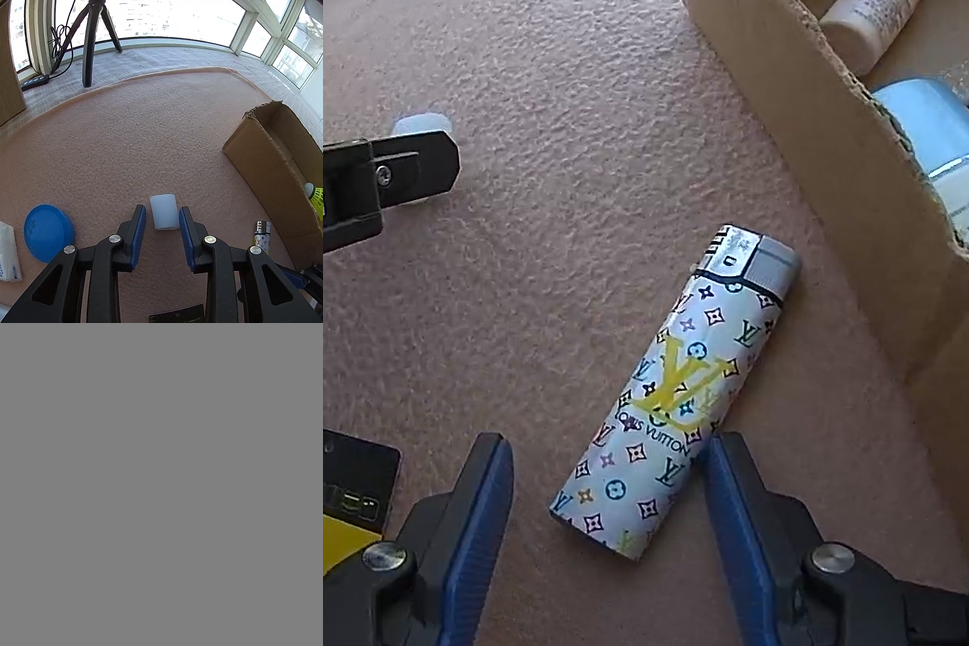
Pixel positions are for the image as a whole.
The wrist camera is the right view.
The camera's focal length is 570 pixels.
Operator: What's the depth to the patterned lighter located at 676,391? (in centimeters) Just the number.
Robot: 12.2
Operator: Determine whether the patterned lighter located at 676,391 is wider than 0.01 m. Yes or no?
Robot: Yes.
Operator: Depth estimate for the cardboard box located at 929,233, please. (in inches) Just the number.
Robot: 3.0
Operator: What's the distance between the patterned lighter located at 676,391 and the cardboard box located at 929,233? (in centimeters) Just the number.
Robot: 6.4
